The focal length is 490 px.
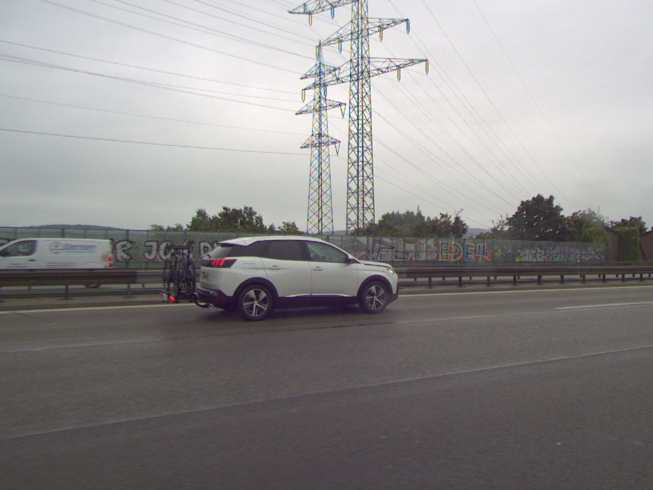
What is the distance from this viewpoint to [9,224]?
93.3 ft

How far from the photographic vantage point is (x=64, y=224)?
29.6 metres

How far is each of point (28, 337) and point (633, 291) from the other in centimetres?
1696

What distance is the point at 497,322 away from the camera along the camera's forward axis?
9.41 metres

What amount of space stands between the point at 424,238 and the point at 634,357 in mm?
34778

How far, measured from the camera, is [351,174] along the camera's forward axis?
6534 centimetres

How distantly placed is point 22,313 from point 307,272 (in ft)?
18.2

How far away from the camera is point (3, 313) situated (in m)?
10.3

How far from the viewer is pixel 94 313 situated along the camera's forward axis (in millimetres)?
8242

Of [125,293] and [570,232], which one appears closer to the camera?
[125,293]

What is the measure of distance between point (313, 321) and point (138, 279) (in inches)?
124

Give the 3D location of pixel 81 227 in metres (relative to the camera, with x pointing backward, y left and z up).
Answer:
(-29.94, 14.46, 1.00)

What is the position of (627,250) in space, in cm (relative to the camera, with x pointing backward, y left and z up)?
(-5307, -3342, -55)

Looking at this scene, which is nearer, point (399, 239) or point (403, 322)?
point (403, 322)

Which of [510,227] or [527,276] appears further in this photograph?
[510,227]

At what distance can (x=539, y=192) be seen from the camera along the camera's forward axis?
54491 mm

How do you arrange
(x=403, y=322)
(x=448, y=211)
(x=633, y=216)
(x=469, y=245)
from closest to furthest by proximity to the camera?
(x=403, y=322), (x=469, y=245), (x=448, y=211), (x=633, y=216)

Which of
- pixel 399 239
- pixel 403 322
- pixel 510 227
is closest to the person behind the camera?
pixel 403 322

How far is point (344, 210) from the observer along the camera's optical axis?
6615 centimetres

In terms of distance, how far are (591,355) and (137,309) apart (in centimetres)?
711

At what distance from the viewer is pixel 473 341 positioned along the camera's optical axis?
24.7ft

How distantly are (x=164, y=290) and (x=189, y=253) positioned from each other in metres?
0.80

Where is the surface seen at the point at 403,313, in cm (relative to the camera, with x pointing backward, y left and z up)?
(-1051, -166, -140)
